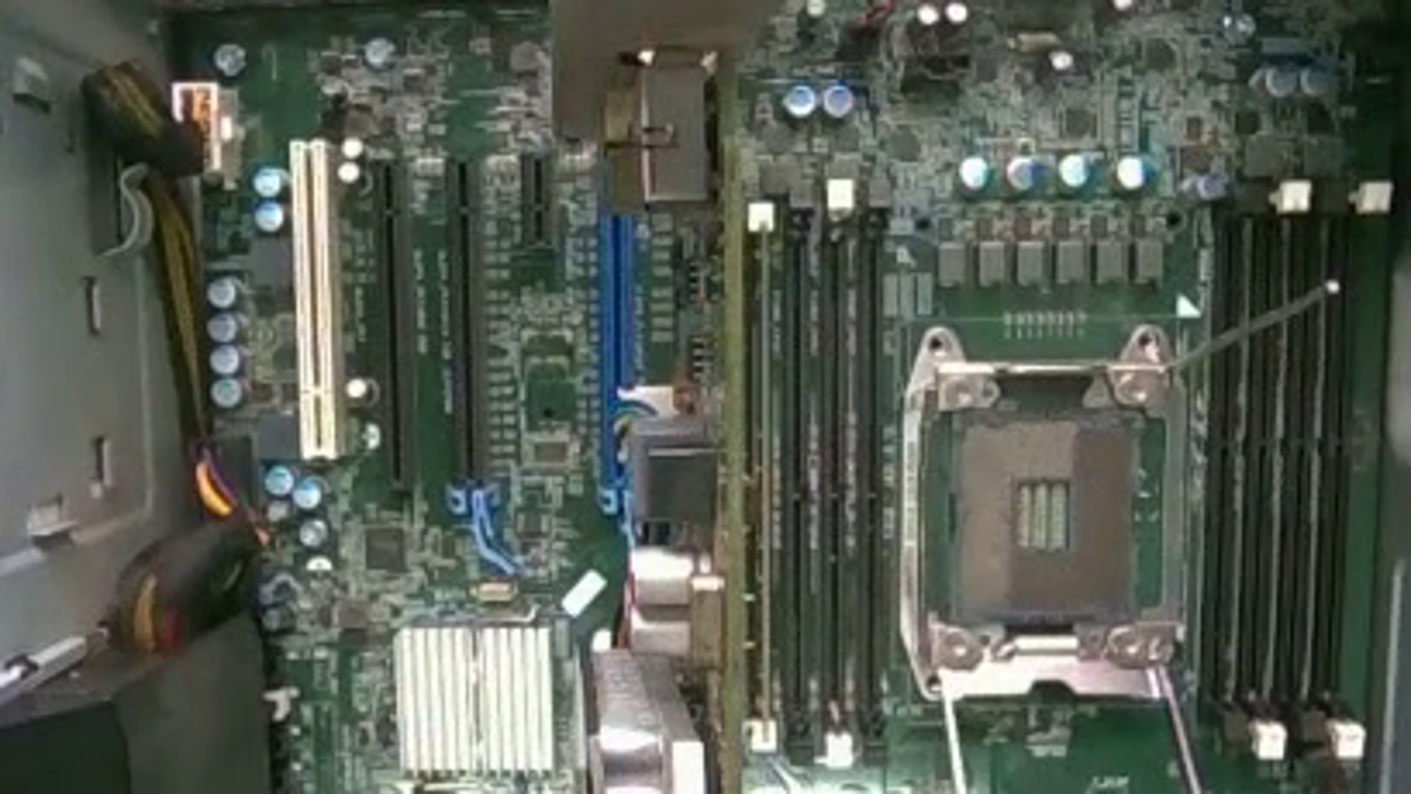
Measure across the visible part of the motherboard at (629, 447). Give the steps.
Actual size ≈ 31.5 cm
Edges: (222, 447), (1374, 447)
Apparent size = 1374 - 222 = 1152 px
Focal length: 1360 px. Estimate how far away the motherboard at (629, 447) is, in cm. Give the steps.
Depth = focal length × actual size / apparent size = 1360 × 31.5 / 1152 = 37.2 cm
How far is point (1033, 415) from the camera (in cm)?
36.9
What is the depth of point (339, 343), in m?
0.373
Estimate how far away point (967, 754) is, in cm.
38.2
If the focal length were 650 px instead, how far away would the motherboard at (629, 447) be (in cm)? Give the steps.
Depth = focal length × actual size / apparent size = 650 × 31.5 / 1152 = 17.8 cm
